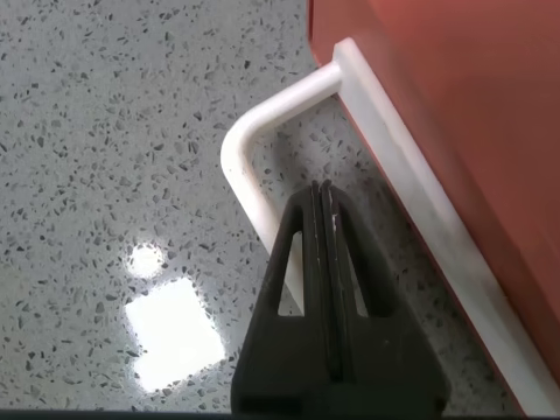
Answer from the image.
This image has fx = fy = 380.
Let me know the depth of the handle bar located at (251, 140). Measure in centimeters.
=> 12.6 cm
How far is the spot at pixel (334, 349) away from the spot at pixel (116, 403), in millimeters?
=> 140 mm
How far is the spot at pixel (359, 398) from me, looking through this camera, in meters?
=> 0.061 m
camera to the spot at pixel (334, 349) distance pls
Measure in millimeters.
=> 72 mm
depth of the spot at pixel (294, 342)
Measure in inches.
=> 2.8 in
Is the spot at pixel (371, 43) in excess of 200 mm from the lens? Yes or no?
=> no
